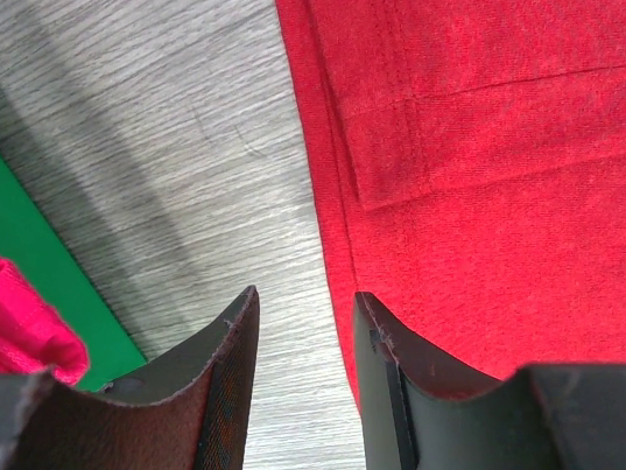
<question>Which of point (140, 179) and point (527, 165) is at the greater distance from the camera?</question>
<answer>point (140, 179)</answer>
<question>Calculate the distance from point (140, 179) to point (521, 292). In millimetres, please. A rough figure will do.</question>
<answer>156 millimetres</answer>
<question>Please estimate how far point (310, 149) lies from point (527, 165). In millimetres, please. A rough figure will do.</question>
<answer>73 millimetres</answer>
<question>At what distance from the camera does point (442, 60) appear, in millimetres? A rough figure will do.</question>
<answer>142 millimetres</answer>
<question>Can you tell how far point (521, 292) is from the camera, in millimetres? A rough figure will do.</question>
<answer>172 millimetres</answer>
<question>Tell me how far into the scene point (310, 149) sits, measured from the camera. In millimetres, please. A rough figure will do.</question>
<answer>165 millimetres</answer>
